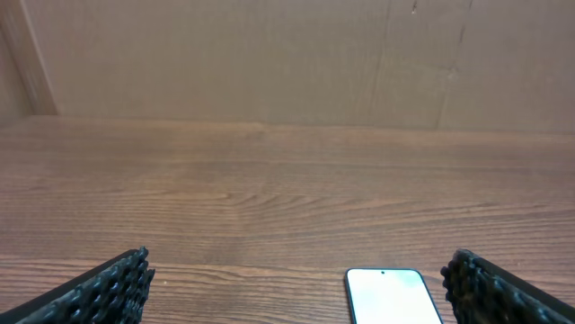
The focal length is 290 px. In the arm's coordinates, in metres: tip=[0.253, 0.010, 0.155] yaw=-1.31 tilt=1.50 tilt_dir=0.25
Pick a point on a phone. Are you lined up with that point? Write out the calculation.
Phone: at (388, 292)
Spot straight below the gripper: below the image
Gap right in the image ≈ 0.103 m
Gap up in the image ≈ 0.109 m
Image right, in the arm's axes = (cos(yaw), sin(yaw)) = (cos(-1.31), sin(-1.31)) = (0.258, -0.966)
Image up, in the arm's axes = (-sin(yaw), cos(yaw)) = (0.966, 0.258)
Move = gap right * image right + gap up * image up = 0.103 * (0.258, -0.966) + 0.109 * (0.966, 0.258) = (0.132, -0.071) m
New position = tip + move = (0.253, 0.010) + (0.132, -0.071) = (0.385, -0.061) m
Length of the move = sqrt(0.132^2 + (-0.071)^2) = 0.150 m
Lined up (within 0.02 m)? 0.150 >= 0.02, so no
